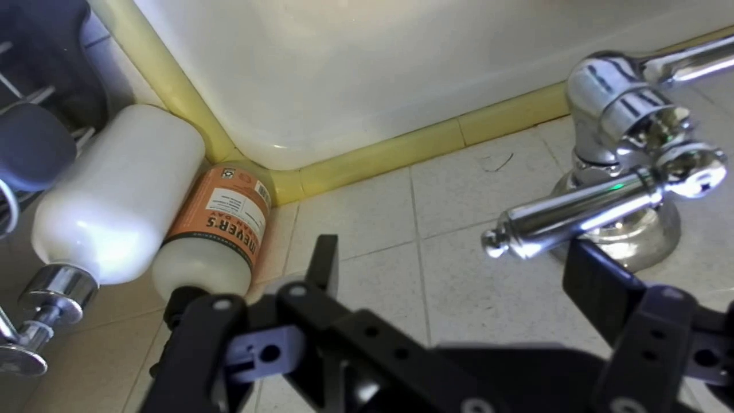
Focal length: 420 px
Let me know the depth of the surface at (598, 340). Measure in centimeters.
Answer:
20.6 centimeters
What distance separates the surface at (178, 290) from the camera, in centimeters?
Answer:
28.0 centimeters
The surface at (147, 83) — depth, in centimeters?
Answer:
32.3 centimeters
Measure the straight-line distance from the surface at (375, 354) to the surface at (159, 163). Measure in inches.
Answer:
10.5 inches
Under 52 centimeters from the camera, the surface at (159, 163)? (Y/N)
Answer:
Y
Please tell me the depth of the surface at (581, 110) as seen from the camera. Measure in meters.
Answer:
0.190 meters
